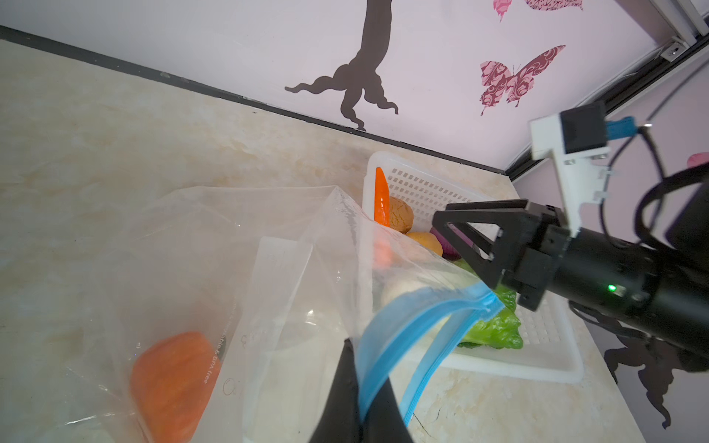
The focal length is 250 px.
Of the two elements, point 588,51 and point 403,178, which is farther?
point 588,51

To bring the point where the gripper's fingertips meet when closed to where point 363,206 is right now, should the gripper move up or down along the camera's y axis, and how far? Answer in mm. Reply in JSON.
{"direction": "up", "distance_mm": 57}

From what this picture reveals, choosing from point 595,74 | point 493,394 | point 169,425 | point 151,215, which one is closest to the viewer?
point 169,425

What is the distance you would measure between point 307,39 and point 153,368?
0.461 metres

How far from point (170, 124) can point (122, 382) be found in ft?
1.002

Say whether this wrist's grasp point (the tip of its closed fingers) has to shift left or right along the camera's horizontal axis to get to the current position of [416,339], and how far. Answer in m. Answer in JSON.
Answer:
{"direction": "right", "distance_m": 0.020}

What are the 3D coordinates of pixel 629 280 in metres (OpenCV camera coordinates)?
(0.188, 0.045, 0.172)

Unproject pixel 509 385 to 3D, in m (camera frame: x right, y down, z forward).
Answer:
(0.246, 0.267, 0.403)

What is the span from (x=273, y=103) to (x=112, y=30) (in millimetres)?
241

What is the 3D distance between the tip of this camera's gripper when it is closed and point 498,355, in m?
0.310

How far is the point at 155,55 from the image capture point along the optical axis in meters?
0.398

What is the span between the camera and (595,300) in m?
0.183

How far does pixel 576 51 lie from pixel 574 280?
1.937 feet

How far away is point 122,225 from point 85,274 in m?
0.056

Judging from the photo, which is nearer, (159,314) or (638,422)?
(159,314)

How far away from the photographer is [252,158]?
1.305 feet

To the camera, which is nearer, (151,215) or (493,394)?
(151,215)

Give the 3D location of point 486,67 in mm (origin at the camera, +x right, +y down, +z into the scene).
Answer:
(274, -289, 529)

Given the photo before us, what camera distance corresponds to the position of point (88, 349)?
0.225 meters

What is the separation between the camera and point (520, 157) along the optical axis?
2.591ft

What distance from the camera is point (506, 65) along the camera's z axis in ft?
1.748

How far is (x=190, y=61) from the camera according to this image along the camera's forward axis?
41.5 cm

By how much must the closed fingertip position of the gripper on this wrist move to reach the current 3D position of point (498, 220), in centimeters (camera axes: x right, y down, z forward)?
(11.7, -4.3, 11.1)

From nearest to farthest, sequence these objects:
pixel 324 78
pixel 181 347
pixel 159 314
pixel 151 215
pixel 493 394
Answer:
pixel 181 347 < pixel 159 314 < pixel 151 215 < pixel 493 394 < pixel 324 78

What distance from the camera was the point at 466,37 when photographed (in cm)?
47.1

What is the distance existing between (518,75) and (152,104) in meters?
0.710

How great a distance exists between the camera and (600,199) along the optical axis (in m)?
0.190
